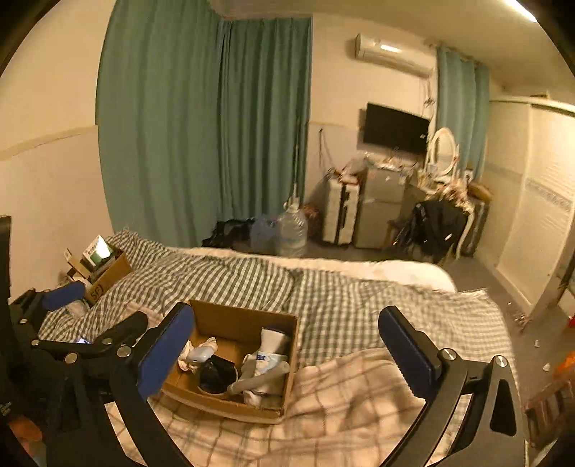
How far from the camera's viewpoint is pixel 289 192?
2.384 metres

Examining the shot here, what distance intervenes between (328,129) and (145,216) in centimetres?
183.5

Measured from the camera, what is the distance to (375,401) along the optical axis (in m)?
0.268

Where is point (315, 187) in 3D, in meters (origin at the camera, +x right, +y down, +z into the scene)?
(0.303, -0.572, 2.303)

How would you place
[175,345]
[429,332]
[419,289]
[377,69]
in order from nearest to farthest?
[175,345] < [429,332] < [419,289] < [377,69]

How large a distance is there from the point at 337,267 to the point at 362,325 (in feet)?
1.223

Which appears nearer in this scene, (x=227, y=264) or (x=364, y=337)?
(x=364, y=337)

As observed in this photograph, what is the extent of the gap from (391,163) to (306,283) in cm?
194.8

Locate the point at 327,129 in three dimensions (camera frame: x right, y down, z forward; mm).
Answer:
(405, -1130, 2021)

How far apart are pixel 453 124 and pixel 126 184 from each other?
9.800 feet

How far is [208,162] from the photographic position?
195.4 cm

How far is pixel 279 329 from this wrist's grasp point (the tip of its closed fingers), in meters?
0.303

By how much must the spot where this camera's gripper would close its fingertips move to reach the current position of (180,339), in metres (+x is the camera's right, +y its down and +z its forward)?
(-0.050, 0.009, -0.043)

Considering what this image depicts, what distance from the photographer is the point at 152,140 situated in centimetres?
104.4

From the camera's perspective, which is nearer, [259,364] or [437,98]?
[259,364]

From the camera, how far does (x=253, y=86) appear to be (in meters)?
1.883

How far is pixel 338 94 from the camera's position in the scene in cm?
184.2

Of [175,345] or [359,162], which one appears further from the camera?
[359,162]

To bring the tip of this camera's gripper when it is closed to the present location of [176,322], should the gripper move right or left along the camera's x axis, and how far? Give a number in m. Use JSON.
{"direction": "left", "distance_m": 0.050}

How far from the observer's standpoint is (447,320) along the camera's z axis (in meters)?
0.445

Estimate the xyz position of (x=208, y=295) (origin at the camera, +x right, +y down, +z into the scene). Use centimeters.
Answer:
(-19.1, 13.2, 50.5)

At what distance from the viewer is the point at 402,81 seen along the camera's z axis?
1659 millimetres

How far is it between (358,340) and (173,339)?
1.353 feet

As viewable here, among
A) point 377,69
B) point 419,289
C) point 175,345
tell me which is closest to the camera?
point 175,345

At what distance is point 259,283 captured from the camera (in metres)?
0.585

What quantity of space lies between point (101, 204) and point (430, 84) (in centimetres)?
302.3

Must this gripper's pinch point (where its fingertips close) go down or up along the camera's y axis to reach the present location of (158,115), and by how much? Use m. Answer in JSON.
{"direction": "up", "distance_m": 0.811}
